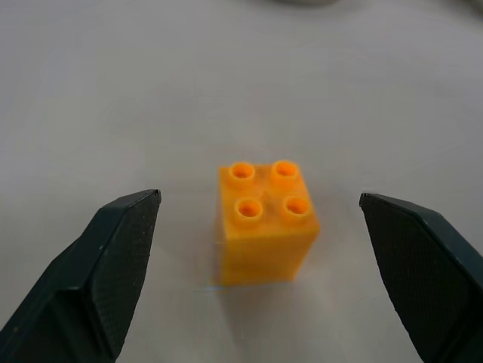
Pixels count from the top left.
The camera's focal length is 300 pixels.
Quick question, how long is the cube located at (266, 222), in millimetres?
Best guess, 51 millimetres.

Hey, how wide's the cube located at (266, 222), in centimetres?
My estimate is 3.4 centimetres.

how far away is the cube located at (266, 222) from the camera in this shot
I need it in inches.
It's roughly 4.2 inches from the lens.

